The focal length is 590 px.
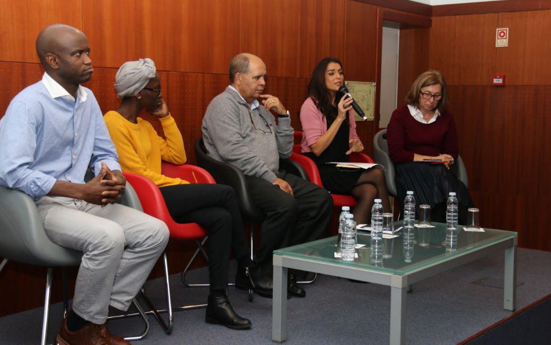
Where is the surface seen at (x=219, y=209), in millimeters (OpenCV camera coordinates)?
(-296, 196, 3113)

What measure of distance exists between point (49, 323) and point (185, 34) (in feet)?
6.48

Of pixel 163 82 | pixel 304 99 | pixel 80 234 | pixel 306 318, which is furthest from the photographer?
pixel 304 99

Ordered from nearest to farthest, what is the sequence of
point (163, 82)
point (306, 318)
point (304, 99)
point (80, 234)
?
point (80, 234)
point (306, 318)
point (163, 82)
point (304, 99)

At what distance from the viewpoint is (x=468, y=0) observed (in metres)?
5.58

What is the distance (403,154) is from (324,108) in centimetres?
69

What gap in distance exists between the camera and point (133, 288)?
8.60 ft

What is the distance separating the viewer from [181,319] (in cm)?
312

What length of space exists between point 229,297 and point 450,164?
2.03 meters

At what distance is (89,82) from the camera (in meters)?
3.43

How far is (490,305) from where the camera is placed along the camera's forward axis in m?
3.45

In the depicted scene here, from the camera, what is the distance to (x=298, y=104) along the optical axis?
15.7ft

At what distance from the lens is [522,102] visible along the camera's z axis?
17.4 feet

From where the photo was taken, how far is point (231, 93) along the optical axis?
372 centimetres

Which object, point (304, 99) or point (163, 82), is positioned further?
point (304, 99)

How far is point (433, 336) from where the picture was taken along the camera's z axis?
2.94m

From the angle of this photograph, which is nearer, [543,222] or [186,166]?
[186,166]

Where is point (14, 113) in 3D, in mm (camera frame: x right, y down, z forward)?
(-1089, -248, 2472)

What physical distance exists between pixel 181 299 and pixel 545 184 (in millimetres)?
3460

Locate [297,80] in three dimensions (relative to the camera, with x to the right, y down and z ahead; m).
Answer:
(0.18, -0.74, 4.74)

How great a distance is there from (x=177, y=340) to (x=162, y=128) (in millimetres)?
1443

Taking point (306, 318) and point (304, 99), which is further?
point (304, 99)

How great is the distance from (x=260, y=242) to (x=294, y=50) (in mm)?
1827
